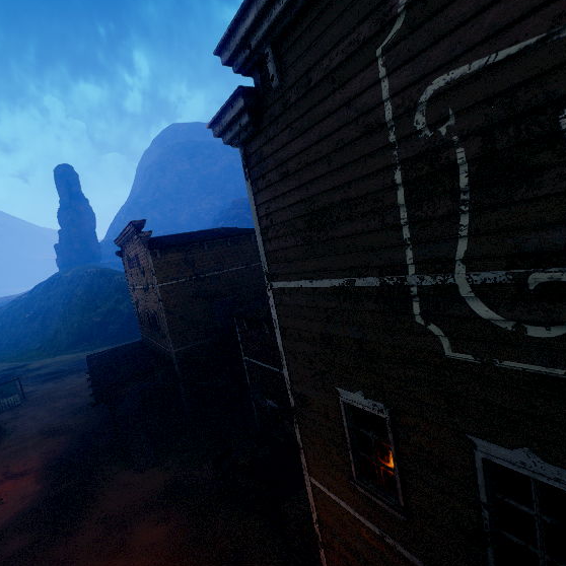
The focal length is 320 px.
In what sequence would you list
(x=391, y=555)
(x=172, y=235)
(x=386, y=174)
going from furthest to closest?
(x=172, y=235) → (x=391, y=555) → (x=386, y=174)

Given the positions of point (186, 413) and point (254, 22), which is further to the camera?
point (186, 413)

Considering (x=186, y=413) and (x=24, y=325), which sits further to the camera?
(x=24, y=325)

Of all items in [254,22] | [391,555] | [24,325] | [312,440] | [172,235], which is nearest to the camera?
[254,22]

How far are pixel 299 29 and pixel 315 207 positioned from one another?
2.18m

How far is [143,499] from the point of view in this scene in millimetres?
13919

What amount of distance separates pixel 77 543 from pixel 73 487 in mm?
4409

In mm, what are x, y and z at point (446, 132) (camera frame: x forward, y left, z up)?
(3035, -1471, 1356)

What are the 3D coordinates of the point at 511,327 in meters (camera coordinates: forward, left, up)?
(2.93, -2.01, -0.39)

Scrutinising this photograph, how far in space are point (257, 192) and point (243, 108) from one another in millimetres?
1317

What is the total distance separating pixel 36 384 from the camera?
3583 centimetres

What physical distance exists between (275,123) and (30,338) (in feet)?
253

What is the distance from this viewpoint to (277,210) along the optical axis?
17.8 ft

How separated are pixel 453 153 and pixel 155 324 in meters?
20.6

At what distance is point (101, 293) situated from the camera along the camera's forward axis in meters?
62.0

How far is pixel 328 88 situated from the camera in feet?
13.2

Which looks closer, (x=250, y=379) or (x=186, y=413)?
(x=250, y=379)

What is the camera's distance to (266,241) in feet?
19.5

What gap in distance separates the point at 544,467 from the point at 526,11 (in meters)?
3.63

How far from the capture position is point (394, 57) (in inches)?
130

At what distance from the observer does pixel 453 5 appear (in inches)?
110

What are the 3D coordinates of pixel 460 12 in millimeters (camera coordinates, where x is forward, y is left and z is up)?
(2766, -1430, 2192)

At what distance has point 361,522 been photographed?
5365mm
